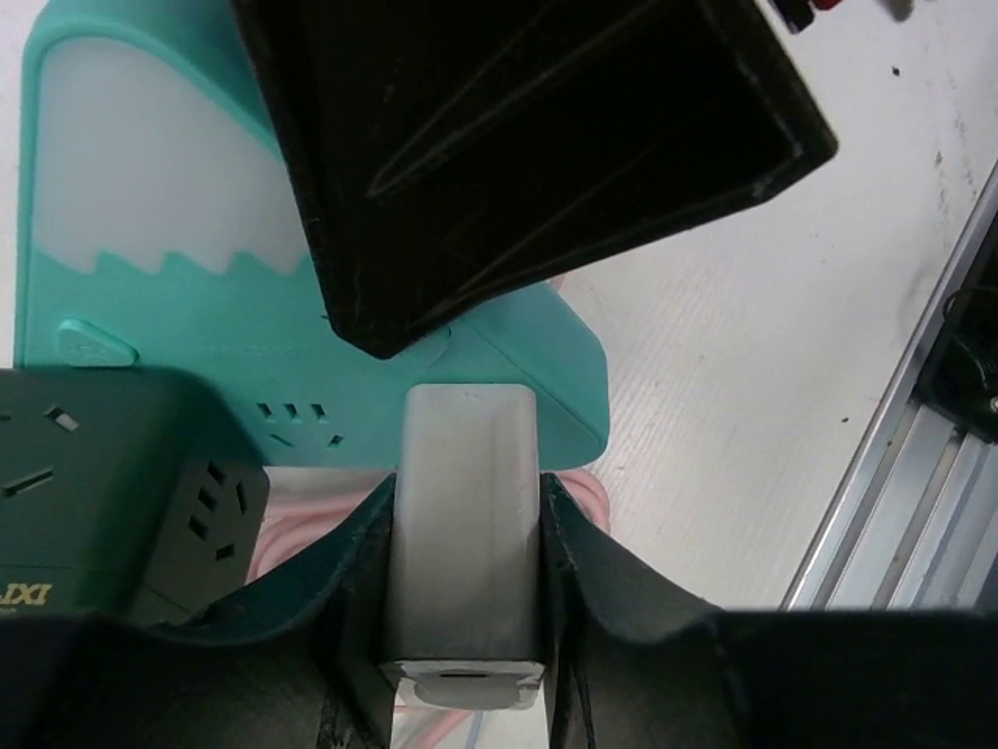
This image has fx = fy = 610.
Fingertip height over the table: 0.15 m
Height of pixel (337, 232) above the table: 0.22 m
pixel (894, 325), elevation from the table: 0.00 m
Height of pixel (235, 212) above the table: 0.20 m
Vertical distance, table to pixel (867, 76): 0.00 m
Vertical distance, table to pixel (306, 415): 0.16 m
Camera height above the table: 0.30 m
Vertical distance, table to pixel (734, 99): 0.25 m
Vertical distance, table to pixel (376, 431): 0.16 m
